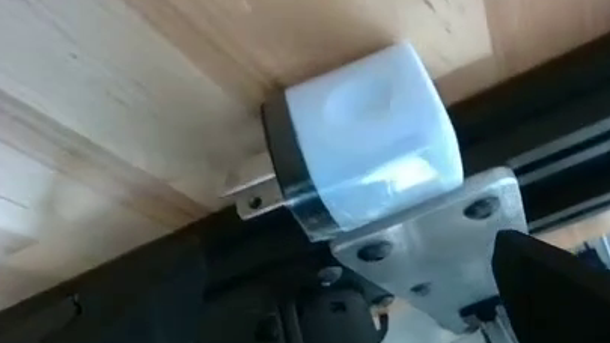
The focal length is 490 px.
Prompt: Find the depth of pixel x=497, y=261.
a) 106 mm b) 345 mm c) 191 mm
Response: a)

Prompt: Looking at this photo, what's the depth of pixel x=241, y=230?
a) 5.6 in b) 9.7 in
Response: a)

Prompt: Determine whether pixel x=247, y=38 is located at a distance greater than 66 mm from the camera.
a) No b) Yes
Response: b)

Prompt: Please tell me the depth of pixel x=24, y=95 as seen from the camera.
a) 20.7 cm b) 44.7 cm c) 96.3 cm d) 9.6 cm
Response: d)

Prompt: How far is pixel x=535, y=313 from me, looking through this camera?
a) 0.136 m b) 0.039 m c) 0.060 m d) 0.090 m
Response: d)

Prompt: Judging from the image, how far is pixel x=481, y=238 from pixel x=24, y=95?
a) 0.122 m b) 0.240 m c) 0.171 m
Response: a)

